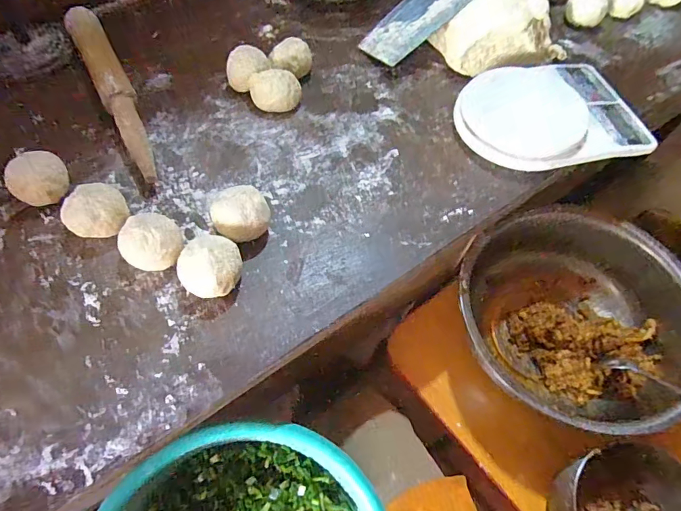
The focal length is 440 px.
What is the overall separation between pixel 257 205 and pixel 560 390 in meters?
0.44

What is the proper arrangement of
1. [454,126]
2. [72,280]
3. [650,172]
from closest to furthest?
[72,280] → [454,126] → [650,172]

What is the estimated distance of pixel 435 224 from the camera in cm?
47.6

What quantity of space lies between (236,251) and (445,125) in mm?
313

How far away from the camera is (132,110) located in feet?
1.65

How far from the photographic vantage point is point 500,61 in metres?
0.61

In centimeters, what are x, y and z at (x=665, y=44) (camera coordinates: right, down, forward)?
(46.0, -29.8, 68.9)

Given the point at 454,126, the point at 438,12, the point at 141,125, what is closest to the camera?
the point at 141,125

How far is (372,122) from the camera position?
1.813ft

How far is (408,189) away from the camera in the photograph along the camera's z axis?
19.66 inches

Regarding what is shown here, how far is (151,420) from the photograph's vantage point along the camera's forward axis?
341 millimetres

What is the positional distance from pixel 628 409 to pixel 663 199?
1.08 metres

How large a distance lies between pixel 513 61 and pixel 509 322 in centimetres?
34.4

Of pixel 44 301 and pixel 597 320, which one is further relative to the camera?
pixel 597 320

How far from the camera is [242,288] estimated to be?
0.41 m

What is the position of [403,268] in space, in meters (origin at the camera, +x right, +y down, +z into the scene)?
(0.061, 0.014, 0.443)

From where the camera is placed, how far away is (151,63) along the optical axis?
22.78 inches

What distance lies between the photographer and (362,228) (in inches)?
18.28

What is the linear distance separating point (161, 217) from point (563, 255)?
0.52 m

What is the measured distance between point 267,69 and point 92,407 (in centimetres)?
41.0

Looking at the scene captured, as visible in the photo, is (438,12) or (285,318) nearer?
(285,318)

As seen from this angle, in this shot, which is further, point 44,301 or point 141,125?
point 141,125

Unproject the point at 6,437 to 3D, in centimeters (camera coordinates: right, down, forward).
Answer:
(-26.7, 14.5, 32.2)
